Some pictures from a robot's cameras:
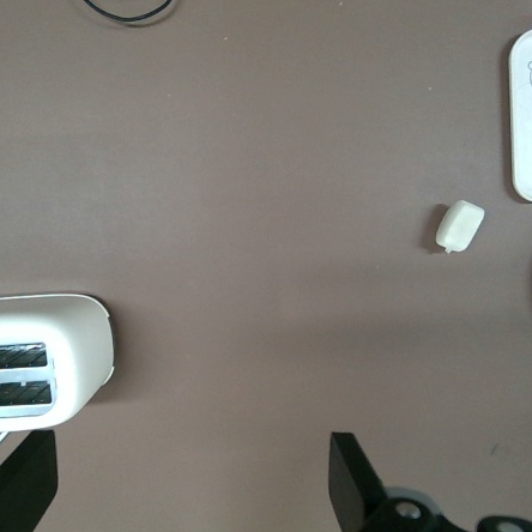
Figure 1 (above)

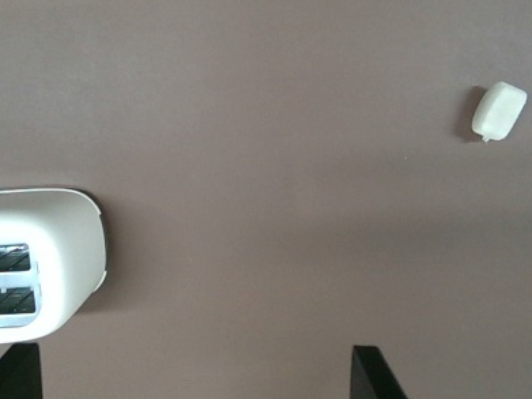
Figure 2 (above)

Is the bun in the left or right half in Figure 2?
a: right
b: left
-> a: right
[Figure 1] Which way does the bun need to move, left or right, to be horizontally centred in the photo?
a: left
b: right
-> a: left
